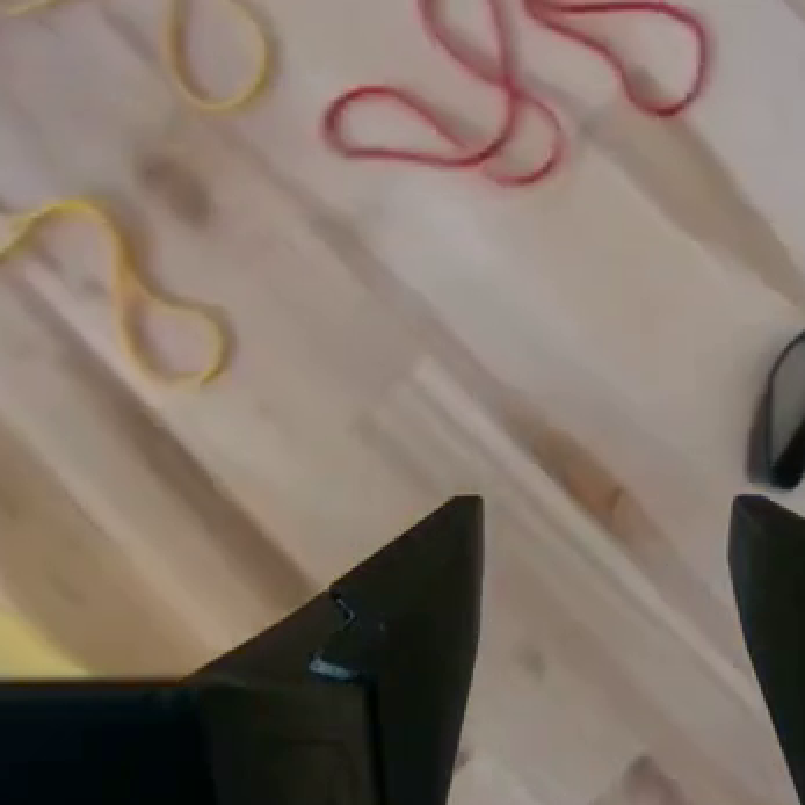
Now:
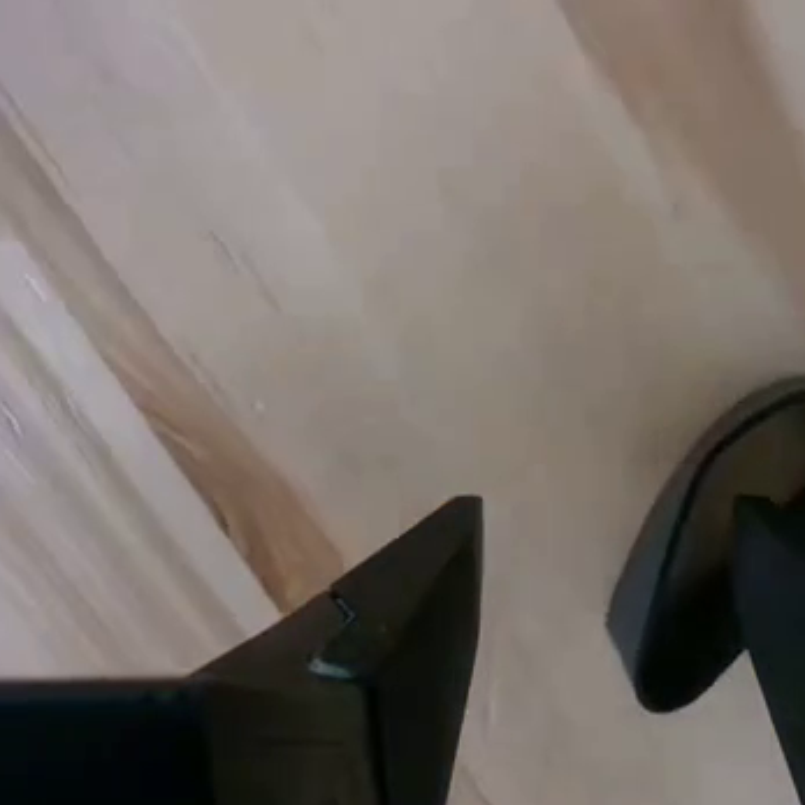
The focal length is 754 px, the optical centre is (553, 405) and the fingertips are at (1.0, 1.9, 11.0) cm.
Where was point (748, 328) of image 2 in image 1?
[768, 307]
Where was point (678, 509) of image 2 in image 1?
[762, 398]
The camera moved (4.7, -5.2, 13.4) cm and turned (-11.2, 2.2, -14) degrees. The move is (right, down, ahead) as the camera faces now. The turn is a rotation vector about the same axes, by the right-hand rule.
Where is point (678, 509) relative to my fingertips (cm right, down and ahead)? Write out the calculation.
Same point in image 1: (762, 398)
Lens distortion: small
Corrected for the turn = (762, 398) rotated by (11.2, -2.2, 14) degrees = (748, 299)
Shift in y = 299 − 509 = -210 px
Pixels from centre = 299 − 405 = -106 px
Depth = (focal length × move down − pixels from centre × move ahead) ÷ shift = (754 × (-5.2) − (-106) × 13.4) ÷ (-210) = (-3920.8 − (-1420.4)) ÷ (-210) = -2500.4 ÷ (-210) = 11.9 cm
Right of the camera = (x − centre x) × depth ÷ focal length = (678 − 553) × 11.9 ÷ 754 = 2.0 cm
Down from the camera = (y − centre y) × depth ÷ focal length = (509 − 405) × 11.9 ÷ 754 = 1.6 cm
From the fingertips = (right, down, depth) − fingertips = (2.0, 1.6, 11.9) − (1.0, 1.9, 11.0) = (1.0, -0.3, 0.9) cm
Between the fingers? maybe
